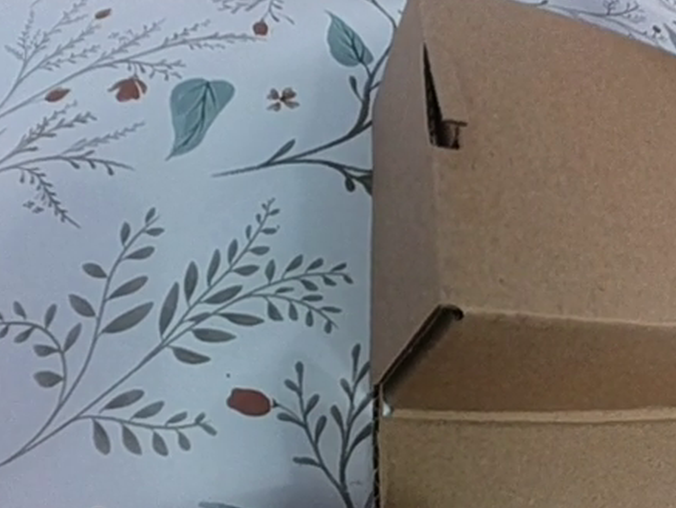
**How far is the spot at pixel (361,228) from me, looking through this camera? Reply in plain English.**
I'd estimate 13.9 cm.

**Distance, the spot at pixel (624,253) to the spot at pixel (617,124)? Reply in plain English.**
About 3.5 cm.

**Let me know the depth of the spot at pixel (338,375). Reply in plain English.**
11.8 cm.

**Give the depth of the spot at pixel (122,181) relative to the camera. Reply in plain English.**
It's about 13.6 cm away.

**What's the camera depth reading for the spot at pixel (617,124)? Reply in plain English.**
Around 10.0 cm.

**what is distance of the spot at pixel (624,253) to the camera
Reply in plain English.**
Roughly 8.3 cm from the viewpoint.

